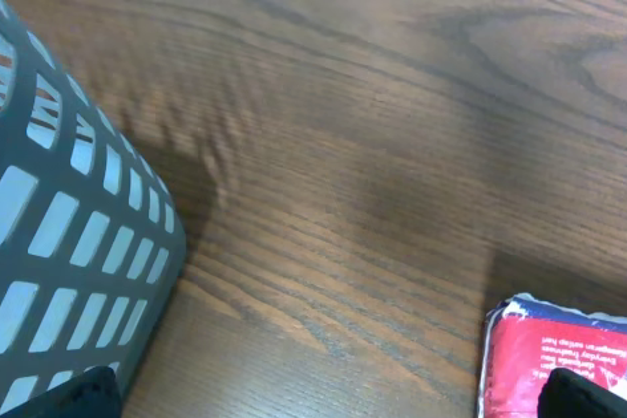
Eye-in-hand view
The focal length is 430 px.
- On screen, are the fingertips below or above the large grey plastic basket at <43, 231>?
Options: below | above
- below
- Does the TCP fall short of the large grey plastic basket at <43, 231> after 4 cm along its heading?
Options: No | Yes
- Yes
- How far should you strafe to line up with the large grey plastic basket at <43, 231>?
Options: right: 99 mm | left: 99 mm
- left: 99 mm
